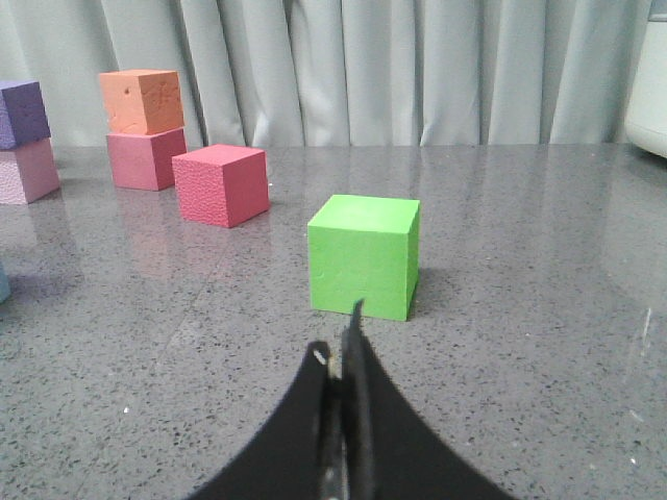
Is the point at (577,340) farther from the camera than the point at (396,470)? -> Yes
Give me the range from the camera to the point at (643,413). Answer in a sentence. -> The point at (643,413) appears at a camera distance of 23.9 centimeters.
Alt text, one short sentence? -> Colorful cubes sit on a speckled gray surface in front of a robot gripper.
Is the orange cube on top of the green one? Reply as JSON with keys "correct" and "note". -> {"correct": false, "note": "The orange cube is on top of a pinkish-red cube; nothing is on the green one."}
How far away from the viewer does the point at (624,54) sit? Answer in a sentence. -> The depth of the point at (624,54) is 69.5 centimeters.
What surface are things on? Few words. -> A speckled gray countertop
